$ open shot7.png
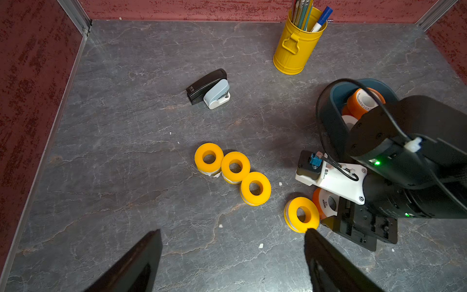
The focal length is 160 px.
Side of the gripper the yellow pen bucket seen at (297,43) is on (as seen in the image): right
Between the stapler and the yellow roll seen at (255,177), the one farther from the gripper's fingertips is the stapler.
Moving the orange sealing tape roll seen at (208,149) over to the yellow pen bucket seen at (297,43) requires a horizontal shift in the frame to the right.
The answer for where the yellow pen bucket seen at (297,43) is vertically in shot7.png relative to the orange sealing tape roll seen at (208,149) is up.
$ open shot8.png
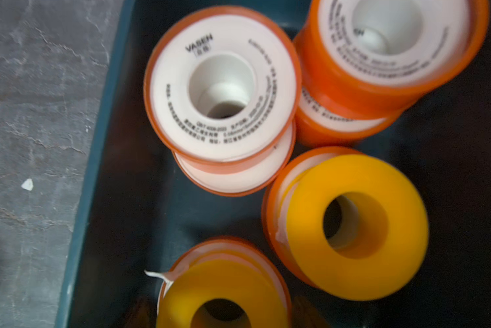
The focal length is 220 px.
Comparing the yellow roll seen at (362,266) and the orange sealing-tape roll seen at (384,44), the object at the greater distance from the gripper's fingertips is the orange sealing-tape roll.
